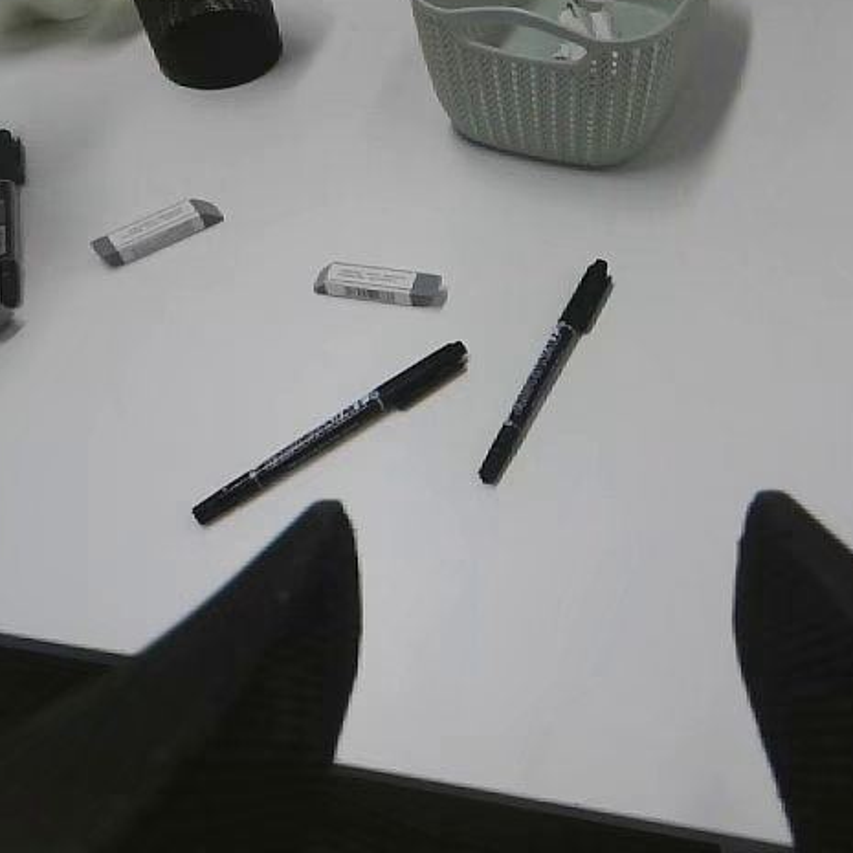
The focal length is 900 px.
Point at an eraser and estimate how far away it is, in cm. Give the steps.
Location: (173, 224)
Opposite edges: (101, 256), (213, 206)
Apparent size = √((213 - 101)² + (256 - 206)²) = 123 px
True size ≈ 6.1 cm
Depth = focal length · true size / apparent size = 900 · 6.1 / 123 = 44.6 cm
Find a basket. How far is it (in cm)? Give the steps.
Location: (587, 110)
Opposite edges: (428, 69), (685, 69)
Apparent size = 685 - 428 = 257 px
True size ≈ 13.9 cm
Depth = focal length · true size / apparent size = 900 · 13.9 / 257 = 48.7 cm
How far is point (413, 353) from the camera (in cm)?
43.4
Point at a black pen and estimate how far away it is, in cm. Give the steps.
Location: (417, 380)
Opposite edges: (197, 520), (464, 352)
Apparent size = √((464 - 197)² + (520 - 352)²) = 315 px
True size ≈ 13.6 cm
Depth = focal length · true size / apparent size = 900 · 13.6 / 315 = 38.9 cm
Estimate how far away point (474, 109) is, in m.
0.500
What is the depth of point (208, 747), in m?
0.071
